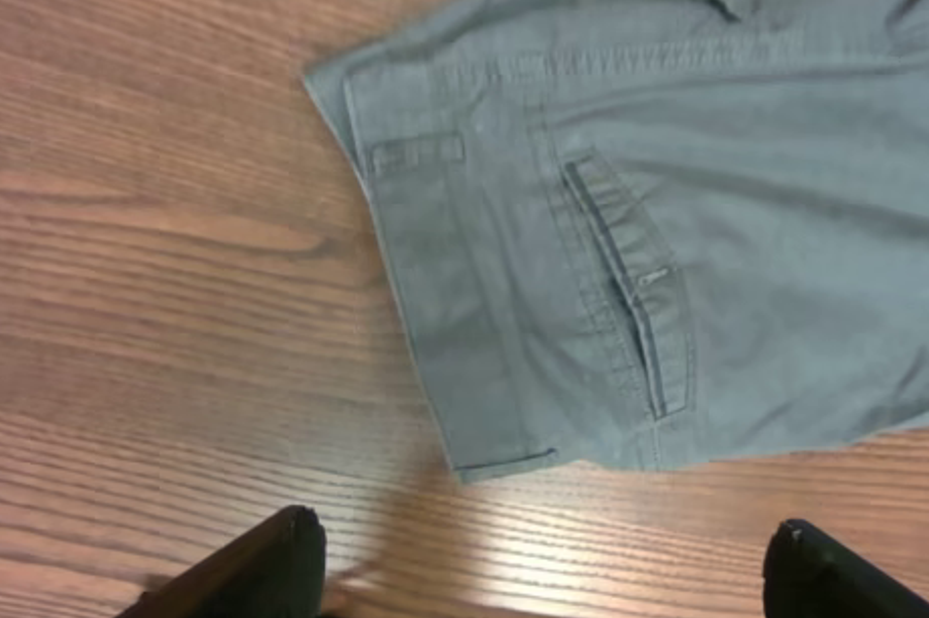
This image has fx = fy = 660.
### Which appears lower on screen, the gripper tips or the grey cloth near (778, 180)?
the gripper tips

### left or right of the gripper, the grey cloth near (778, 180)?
right

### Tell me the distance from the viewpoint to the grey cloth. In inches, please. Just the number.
13.6

